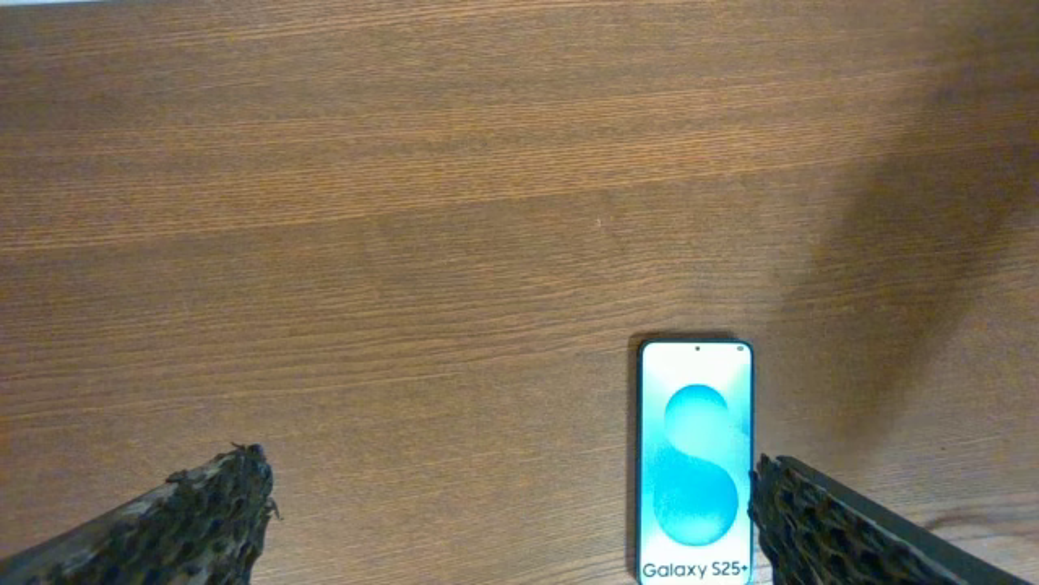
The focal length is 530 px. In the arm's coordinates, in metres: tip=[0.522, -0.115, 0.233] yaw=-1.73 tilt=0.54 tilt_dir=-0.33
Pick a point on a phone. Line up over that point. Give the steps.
Phone: pixel (694, 372)
Going straight down, the gripper lands at: (480, 374)
Offset right in the image ≈ 0.137 m
Offset up in the image ≈ 0.001 m
Image right, in the arm's axes = (cos(yaw), sin(yaw)) = (cos(-1.73), sin(-1.73)) = (-0.159, -0.987)
Image up, in the arm's axes = (-sin(yaw), cos(yaw)) = (0.987, -0.159)
Move = offset right × image right + offset up × image up = 0.137 × (-0.159, -0.987) + 0.001 × (0.987, -0.159) = (-0.021, -0.135) m
New position = tip + move = (0.522, -0.115) + (-0.021, -0.135) = (0.501, -0.250) m
Length of the move = √((-0.021)² + (-0.135)²) = 0.137 m
Lined up before the move (within 0.02 m)? 0.137 ≥ 0.02, so no
